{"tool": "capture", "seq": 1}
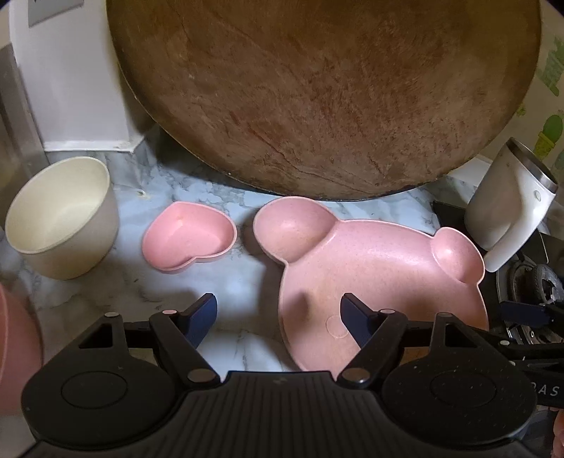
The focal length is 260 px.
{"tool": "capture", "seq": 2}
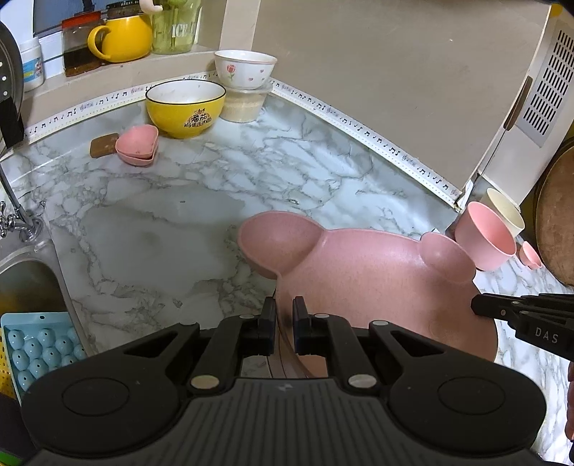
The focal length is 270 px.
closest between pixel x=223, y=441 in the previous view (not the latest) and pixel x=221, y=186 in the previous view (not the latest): Pixel x=223, y=441 in the previous view (not the latest)
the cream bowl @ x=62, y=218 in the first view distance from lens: 20.8 cm
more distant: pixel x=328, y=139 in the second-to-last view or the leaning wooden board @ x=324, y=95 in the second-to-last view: Pixel x=328, y=139 in the second-to-last view
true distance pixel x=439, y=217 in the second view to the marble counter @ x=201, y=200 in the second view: 33.6 cm
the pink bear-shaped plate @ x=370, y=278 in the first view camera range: 22.1 cm
